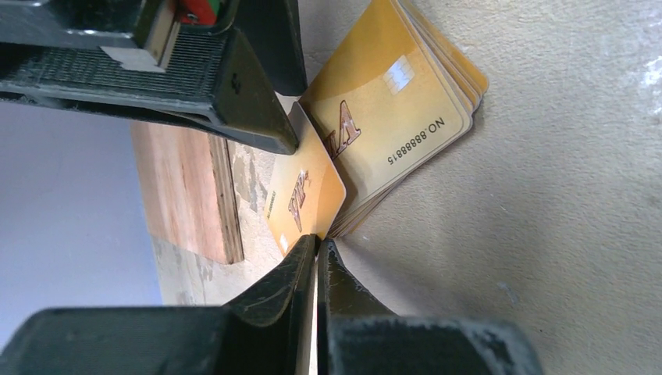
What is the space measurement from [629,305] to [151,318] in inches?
4.06

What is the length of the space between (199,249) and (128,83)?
21.3 cm

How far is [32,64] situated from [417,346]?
99mm

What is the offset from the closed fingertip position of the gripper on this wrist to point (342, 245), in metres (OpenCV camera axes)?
(0.011, 0.001, 0.008)

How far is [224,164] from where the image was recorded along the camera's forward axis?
0.743 feet

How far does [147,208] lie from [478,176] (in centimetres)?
37.2

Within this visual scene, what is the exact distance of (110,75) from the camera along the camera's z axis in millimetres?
74

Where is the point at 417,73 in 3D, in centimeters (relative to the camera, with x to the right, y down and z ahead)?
(2.5, -3.6, 10.4)

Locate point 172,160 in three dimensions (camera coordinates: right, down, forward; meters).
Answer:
(-0.137, -0.025, 0.280)

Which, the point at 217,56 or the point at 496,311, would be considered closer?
the point at 217,56

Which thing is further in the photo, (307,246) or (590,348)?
(307,246)

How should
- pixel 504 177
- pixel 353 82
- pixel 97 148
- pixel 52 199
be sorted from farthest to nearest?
pixel 97 148 → pixel 52 199 → pixel 353 82 → pixel 504 177

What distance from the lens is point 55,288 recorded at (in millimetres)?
385

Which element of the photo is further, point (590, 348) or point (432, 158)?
point (432, 158)

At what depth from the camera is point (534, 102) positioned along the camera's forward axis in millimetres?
89

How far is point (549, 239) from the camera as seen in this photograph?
0.091 metres

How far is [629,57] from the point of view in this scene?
0.242ft

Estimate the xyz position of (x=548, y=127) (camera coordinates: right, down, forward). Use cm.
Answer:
(5.6, -1.6, 8.7)

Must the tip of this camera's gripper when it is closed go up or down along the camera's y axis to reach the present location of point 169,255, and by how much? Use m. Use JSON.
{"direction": "down", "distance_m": 0.052}

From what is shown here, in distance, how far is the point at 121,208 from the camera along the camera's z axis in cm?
43.1

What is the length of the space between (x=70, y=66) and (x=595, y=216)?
0.130 metres

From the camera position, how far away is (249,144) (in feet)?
0.433

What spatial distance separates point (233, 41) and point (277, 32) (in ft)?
0.156

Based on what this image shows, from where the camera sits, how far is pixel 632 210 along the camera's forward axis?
3.05 inches

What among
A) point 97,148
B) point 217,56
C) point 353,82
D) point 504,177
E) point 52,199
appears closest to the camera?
point 217,56

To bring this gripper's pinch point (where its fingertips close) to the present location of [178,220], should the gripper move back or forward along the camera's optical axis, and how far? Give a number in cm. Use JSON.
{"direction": "forward", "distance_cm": 14.5}

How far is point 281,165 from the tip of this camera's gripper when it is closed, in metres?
0.046
